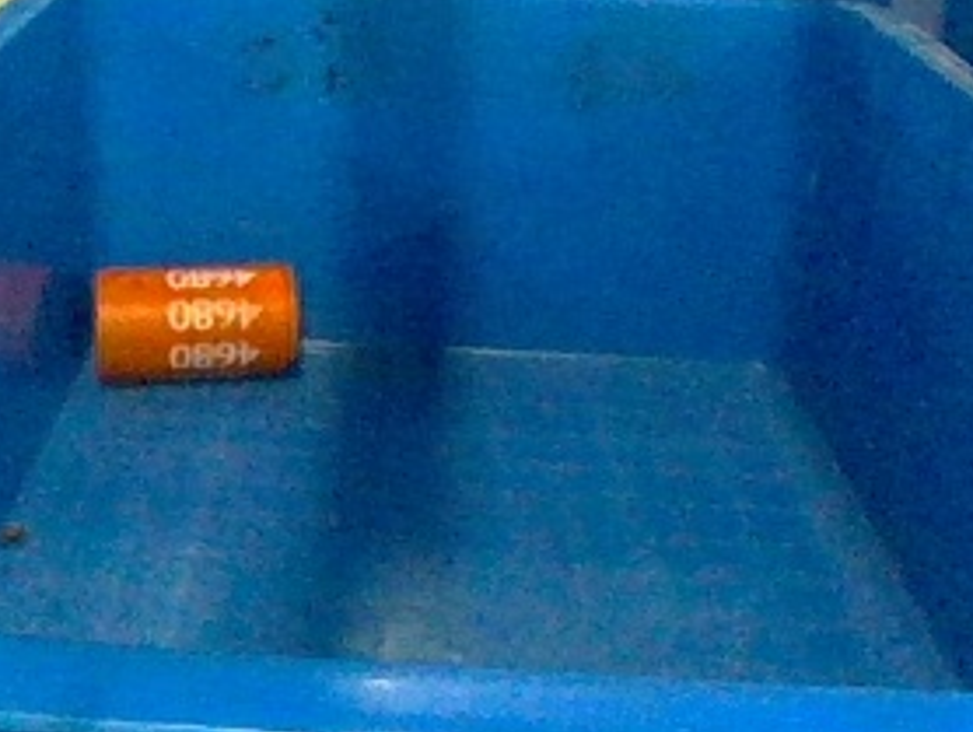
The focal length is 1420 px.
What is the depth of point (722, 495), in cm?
50.2
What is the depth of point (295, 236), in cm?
58.3
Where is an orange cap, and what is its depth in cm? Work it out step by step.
Location: (197, 320)
Opposite edges: (96, 327), (299, 321)
Span in the image = √((299 - 96)² + (327 - 321)²) = 203 px
True span ≈ 7.9 cm
Depth = focal length · true span / span in the image = 1420 · 7.9 / 203 = 55.3 cm
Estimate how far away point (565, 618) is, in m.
0.439
